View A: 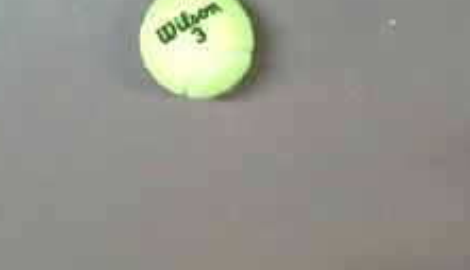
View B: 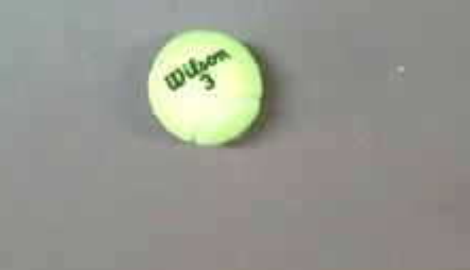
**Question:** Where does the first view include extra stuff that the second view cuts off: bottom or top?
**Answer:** Bottom

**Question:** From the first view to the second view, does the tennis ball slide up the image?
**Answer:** No

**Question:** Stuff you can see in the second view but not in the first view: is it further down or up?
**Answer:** Up

